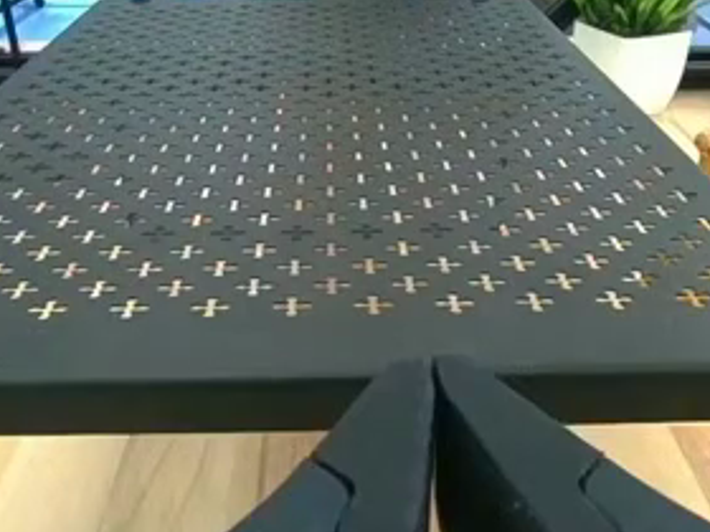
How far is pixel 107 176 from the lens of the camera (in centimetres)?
23.1

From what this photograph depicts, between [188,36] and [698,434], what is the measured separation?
288mm

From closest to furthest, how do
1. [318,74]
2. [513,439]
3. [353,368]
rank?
[513,439] → [353,368] → [318,74]

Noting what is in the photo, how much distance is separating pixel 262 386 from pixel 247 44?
0.232 metres

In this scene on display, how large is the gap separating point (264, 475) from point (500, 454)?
0.929 feet

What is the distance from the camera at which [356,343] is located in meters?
0.162

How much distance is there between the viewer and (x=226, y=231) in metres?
0.203

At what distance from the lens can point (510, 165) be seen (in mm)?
238

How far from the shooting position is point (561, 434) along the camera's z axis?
80mm

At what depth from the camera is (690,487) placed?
1.111 ft

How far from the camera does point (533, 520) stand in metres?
0.064

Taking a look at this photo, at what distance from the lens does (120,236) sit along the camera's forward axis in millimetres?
201

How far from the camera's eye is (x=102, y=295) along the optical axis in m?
0.178

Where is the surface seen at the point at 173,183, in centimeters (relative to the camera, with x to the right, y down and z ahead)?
(-5.0, -2.3, 22.8)

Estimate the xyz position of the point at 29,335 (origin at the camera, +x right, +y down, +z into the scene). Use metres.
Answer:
(-0.065, 0.014, 0.165)

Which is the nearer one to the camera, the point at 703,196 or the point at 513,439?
the point at 513,439

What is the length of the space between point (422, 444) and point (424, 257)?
0.116 meters

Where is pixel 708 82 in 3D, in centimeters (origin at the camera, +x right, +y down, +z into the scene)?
(35.6, -18.5, 81.9)

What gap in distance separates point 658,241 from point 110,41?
25.3 centimetres

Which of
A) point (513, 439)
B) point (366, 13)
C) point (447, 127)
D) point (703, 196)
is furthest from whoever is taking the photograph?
point (366, 13)

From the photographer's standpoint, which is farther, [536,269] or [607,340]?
[536,269]

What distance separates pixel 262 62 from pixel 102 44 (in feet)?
0.242

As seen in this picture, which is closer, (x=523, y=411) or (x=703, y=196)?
(x=523, y=411)
